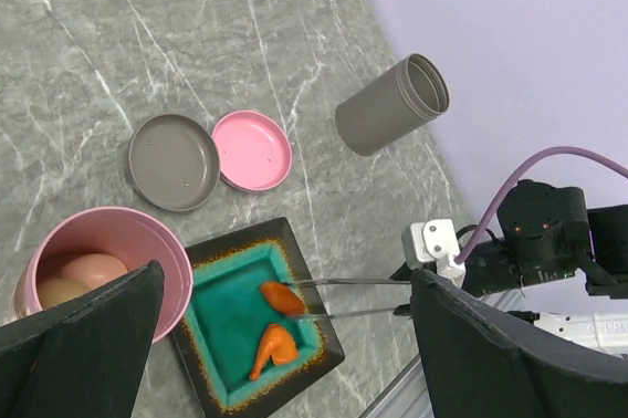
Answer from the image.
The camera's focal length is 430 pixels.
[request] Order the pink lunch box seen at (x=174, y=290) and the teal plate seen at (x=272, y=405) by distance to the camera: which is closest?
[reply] the pink lunch box
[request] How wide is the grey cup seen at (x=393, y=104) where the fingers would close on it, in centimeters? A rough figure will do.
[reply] 10 centimeters
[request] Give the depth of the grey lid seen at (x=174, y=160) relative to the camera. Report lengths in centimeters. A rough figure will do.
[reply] 51 centimeters
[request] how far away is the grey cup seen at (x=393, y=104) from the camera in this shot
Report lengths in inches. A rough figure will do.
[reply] 25 inches
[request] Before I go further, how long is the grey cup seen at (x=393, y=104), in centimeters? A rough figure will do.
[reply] 18 centimeters
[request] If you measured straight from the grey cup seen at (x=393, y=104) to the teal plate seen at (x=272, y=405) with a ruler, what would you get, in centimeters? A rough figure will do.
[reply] 45 centimeters
